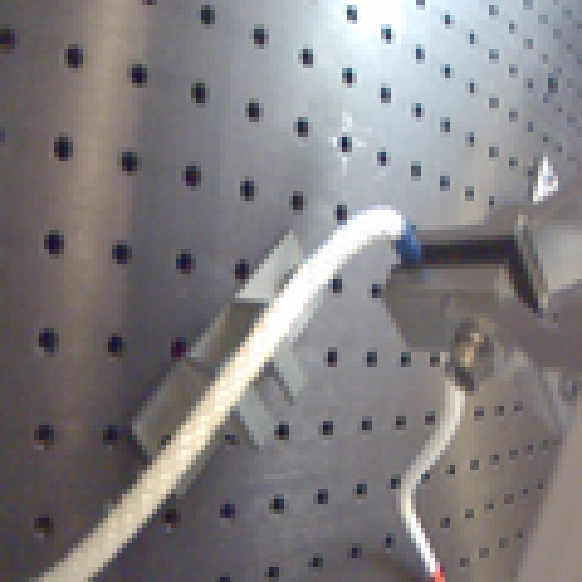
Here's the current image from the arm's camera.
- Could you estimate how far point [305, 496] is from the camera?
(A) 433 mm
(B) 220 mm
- (B) 220 mm
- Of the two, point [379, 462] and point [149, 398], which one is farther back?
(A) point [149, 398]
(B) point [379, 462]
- (B) point [379, 462]
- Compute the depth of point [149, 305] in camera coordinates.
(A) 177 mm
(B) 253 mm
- (A) 177 mm
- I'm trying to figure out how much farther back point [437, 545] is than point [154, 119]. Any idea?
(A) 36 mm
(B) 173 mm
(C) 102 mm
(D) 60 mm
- (C) 102 mm
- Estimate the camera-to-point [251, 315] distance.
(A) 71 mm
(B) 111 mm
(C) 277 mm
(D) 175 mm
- (D) 175 mm
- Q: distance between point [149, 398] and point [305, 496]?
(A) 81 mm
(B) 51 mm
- (A) 81 mm
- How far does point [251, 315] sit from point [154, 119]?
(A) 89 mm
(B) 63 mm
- (B) 63 mm
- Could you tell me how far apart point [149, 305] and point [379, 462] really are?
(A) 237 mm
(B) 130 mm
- (B) 130 mm
